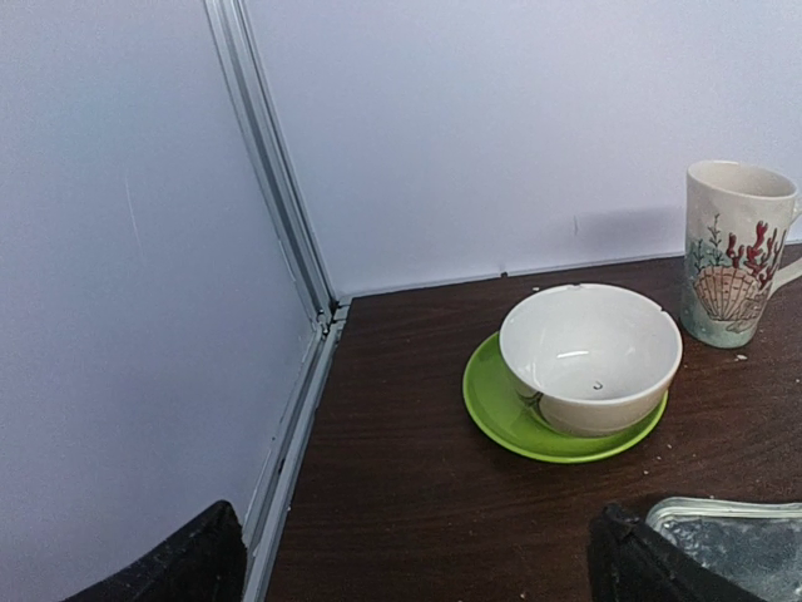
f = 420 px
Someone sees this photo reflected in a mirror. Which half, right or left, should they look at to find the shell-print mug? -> left
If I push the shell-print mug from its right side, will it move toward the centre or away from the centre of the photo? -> toward the centre
